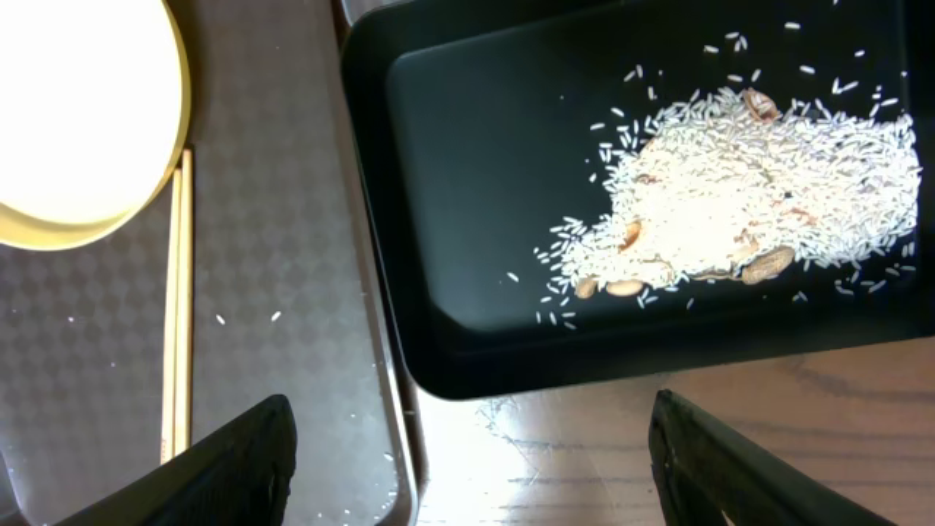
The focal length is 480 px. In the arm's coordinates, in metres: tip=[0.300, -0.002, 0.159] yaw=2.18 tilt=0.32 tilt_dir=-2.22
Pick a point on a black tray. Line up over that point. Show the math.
Black tray: at (485, 79)
Going straight down, the gripper lands at: (496, 287)
Gap right in the image: about -0.005 m
Gap up in the image: about 0.110 m
Image right, in the arm's axes = (cos(yaw), sin(yaw)) = (cos(2.18), sin(2.18)) = (-0.572, 0.820)
Image up, in the arm's axes = (-sin(yaw), cos(yaw)) = (-0.820, -0.572)
Move = gap right * image right + gap up * image up = -0.005 * (-0.572, 0.820) + 0.110 * (-0.820, -0.572) = (-0.087, -0.067) m
Target = tip + move = (0.300, -0.002) + (-0.087, -0.067) = (0.213, -0.069) m
Distance to move = sqrt((-0.087)^2 + (-0.067)^2) = 0.110 m
Lined up to begin with (within 0.02 m)? 0.110 >= 0.02, so no
